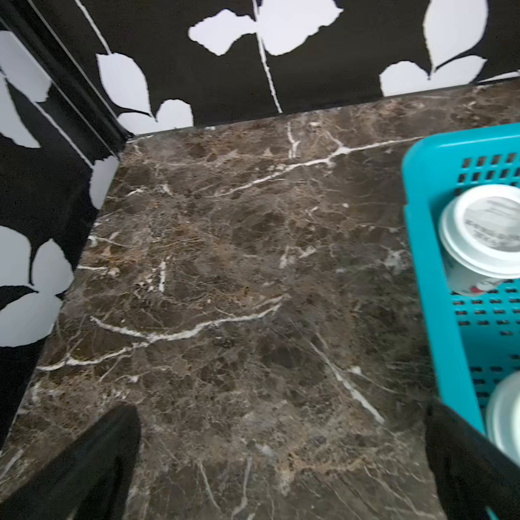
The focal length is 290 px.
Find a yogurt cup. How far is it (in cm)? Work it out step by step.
Location: (497, 235)
Edge pixels: (486, 185), (506, 278)
Span in pixels = √((506 − 486)² + (278 − 185)²) = 95 px
Actual span ≈ 7.0 cm
Depth = focal length × actual span ÷ span in pixels = 290 × 7.0 ÷ 95 = 21.4 cm
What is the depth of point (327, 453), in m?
0.235
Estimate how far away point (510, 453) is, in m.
0.153
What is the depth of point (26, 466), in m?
0.275
